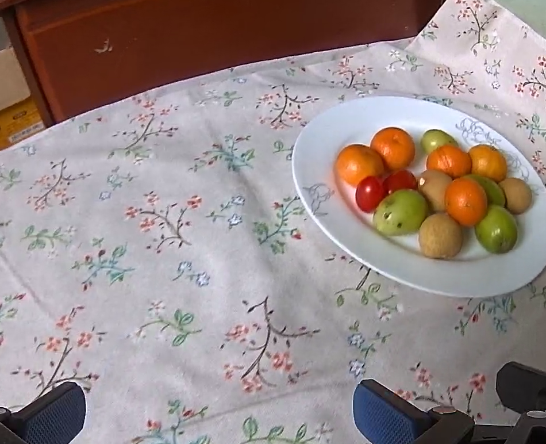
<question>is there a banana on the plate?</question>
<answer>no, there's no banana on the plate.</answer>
<question>How far from the camera would you say the dark wooden cabinet at (219, 29) is?</question>
<answer>That's 36.3 cm.</answer>
<question>What distance separates the white plate at (426, 267) from the camera?</question>
<answer>Estimated at 24.9 cm.</answer>
<question>What is the direct line distance between the spot at (194, 25) and the white plate at (426, 267)?</question>
<answer>I'd say 27.6 cm.</answer>
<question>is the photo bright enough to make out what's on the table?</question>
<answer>yes, the lighting is bright enough to see everything on the table clearly.</answer>
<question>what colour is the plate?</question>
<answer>mostly white</answer>
